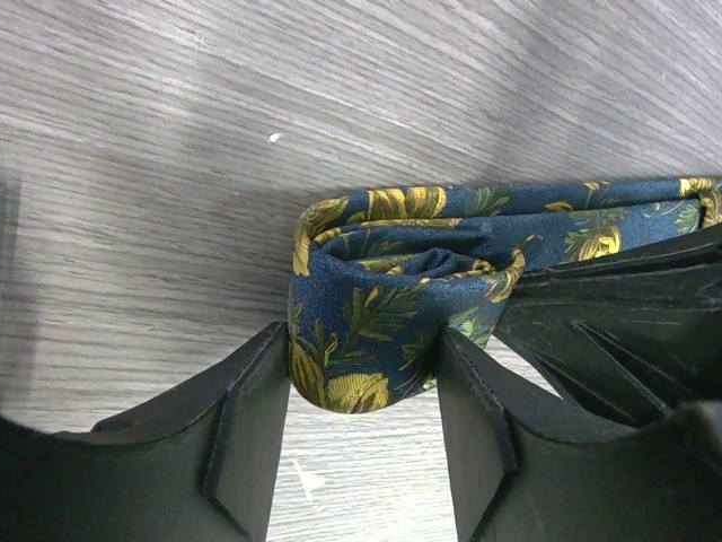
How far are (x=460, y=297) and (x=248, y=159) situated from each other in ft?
0.22

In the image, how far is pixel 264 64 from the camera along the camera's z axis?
0.418ft

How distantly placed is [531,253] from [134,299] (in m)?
0.13

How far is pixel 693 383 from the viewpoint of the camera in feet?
0.42

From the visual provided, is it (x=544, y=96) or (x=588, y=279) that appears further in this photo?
(x=544, y=96)

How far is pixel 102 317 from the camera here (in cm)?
13.0

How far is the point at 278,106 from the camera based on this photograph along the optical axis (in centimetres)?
13.2

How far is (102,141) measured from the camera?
11.6cm

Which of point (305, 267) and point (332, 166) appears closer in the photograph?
point (305, 267)

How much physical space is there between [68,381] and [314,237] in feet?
0.25

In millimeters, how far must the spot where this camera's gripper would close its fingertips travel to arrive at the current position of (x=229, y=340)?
40

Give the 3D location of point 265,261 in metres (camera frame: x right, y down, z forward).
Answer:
(-0.028, -0.003, 0.146)

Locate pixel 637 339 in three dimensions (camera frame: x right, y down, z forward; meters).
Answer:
(0.078, 0.019, 0.135)

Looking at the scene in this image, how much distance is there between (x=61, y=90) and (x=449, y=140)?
4.31 inches

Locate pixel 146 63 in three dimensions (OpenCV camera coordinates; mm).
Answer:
(-51, -49, 115)

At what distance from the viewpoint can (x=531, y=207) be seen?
0.18 m

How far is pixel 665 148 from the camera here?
21.5cm

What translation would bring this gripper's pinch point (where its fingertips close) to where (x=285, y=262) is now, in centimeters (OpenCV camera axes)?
(-2.3, -2.1, 0.0)

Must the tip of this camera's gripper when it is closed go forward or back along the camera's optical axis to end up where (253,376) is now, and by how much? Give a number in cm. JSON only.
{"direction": "back", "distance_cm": 5.0}

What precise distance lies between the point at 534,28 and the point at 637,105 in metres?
0.07

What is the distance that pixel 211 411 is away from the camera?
8.0 centimetres

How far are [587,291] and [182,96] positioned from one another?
122mm

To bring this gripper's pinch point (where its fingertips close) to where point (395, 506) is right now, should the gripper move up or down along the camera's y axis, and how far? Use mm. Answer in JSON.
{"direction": "down", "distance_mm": 85}

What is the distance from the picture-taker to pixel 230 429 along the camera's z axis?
0.270 ft

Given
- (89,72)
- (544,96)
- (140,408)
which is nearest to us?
(140,408)

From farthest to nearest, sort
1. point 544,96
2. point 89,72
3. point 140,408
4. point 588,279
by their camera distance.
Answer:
1. point 544,96
2. point 588,279
3. point 89,72
4. point 140,408
